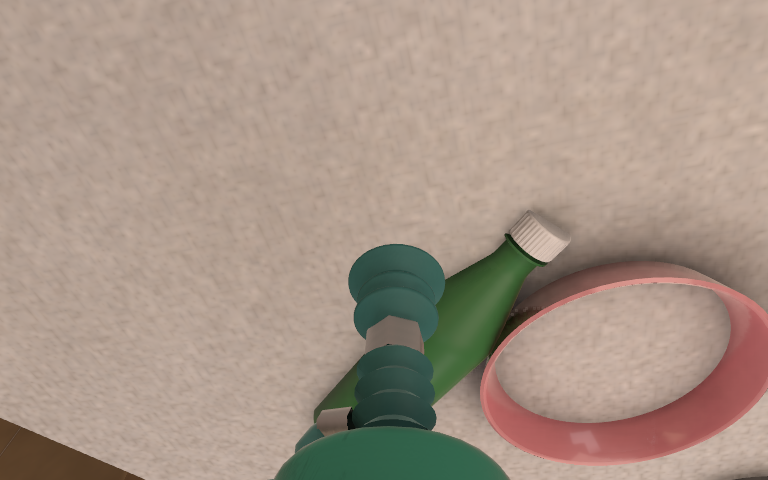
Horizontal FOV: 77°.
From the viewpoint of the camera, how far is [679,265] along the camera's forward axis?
0.27 meters

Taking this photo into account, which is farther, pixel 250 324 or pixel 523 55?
pixel 250 324

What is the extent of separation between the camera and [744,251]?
26.2 cm

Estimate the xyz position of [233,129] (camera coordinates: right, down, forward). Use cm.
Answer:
(-7.2, -5.3, 23.2)

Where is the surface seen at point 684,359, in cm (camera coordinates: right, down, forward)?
(19.4, 7.7, 31.1)

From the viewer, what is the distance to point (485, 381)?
29.0 cm

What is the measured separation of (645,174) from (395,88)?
0.429 feet

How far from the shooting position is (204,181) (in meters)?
0.25

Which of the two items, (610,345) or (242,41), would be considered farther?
(610,345)

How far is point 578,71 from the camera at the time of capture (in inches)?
8.31

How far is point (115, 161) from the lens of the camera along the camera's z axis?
0.800 feet

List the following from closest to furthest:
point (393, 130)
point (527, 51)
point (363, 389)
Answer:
point (363, 389)
point (527, 51)
point (393, 130)

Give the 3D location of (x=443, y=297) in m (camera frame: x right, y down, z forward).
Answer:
(0.034, 0.033, 0.274)

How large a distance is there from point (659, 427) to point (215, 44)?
1.194ft

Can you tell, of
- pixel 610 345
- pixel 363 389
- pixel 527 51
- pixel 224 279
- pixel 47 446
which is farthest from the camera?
pixel 47 446

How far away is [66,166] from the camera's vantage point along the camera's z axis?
0.809 feet

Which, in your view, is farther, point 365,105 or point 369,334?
point 365,105

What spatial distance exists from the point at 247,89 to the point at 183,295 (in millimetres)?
140

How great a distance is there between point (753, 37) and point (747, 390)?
0.21 meters

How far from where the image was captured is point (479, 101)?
0.722 feet

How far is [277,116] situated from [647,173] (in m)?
0.18

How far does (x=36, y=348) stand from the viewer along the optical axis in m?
0.33
